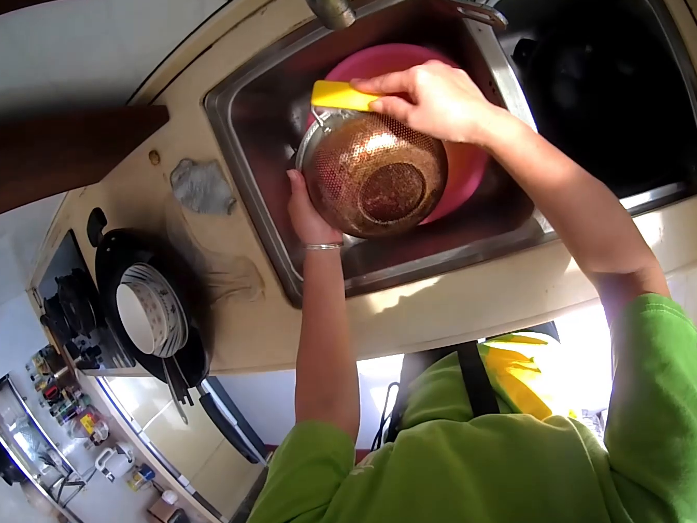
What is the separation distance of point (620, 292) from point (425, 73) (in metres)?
0.245

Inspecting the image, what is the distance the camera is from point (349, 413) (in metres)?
0.336

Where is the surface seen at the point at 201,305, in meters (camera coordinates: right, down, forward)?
(-0.255, 0.076, 0.510)

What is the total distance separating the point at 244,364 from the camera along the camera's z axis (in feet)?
1.819

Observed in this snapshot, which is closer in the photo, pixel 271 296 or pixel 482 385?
pixel 482 385

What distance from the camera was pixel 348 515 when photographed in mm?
179

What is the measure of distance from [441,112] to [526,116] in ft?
0.522

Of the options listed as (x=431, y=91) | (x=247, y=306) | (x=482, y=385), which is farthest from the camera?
(x=247, y=306)

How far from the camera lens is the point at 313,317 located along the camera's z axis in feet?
1.241

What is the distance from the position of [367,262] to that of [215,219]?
0.292m

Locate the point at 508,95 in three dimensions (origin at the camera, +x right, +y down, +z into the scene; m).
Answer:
(0.190, -0.198, 0.309)

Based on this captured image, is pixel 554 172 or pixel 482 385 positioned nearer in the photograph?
pixel 554 172

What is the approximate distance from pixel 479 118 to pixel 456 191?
0.768 ft

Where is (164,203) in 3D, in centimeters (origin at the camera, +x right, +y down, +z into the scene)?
(-31.4, -10.1, 47.7)

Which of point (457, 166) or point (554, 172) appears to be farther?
point (457, 166)

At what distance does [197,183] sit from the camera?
422 millimetres

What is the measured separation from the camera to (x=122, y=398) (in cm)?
218.5

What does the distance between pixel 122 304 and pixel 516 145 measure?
0.582 metres

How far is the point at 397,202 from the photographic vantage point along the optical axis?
0.358 meters

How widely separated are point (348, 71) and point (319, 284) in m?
0.325

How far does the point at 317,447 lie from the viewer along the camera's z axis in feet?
0.819

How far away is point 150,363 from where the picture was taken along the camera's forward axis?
72.7 cm

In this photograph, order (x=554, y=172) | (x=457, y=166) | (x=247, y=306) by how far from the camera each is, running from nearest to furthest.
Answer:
(x=554, y=172) → (x=457, y=166) → (x=247, y=306)
